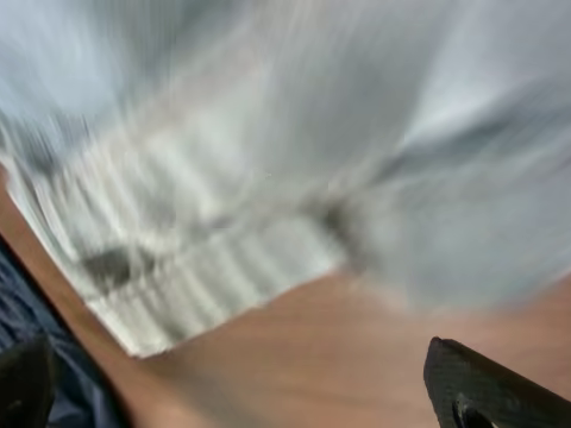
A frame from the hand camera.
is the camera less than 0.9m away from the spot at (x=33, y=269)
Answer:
yep
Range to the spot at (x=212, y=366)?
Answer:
278mm
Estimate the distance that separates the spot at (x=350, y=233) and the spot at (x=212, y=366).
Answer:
186mm
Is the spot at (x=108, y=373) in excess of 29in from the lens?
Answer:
nope
